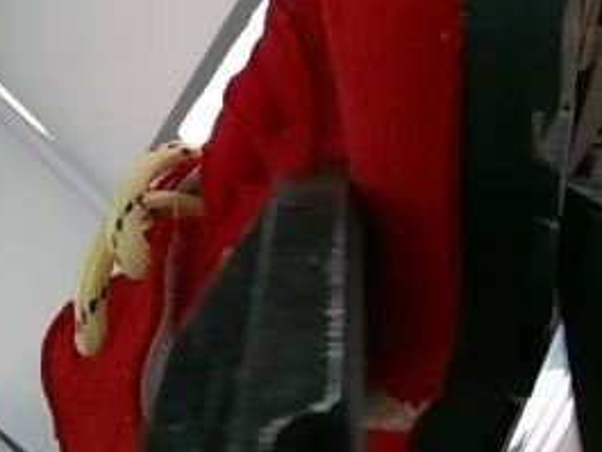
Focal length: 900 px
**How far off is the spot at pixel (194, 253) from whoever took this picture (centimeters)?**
The spot at pixel (194, 253) sits about 13.9cm away.

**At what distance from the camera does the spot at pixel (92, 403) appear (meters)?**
0.157m from the camera.

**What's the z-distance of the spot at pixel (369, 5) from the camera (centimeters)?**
The spot at pixel (369, 5) sits about 9.1cm away.

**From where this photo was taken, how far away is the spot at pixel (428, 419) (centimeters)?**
Somewhere near 10.2cm.

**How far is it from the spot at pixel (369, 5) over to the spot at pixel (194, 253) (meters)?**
Roughly 0.059m in a straight line.

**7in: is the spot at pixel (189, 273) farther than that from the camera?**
no

